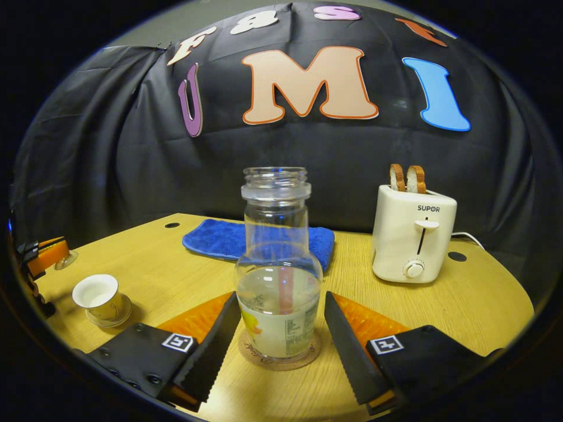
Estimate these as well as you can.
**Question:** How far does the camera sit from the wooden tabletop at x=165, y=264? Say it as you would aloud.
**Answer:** thirty-five centimetres

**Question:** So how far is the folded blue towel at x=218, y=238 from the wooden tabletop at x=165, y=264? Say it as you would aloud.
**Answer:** fifteen centimetres

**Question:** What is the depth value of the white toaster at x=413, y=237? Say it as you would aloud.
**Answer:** twenty-two centimetres

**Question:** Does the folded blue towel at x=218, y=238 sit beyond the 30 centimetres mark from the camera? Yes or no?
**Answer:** yes

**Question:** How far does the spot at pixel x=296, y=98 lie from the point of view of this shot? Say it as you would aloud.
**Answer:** forty-four centimetres

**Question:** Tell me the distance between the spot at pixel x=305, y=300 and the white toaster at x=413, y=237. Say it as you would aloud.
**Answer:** twenty-two centimetres

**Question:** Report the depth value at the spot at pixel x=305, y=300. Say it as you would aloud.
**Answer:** ten centimetres

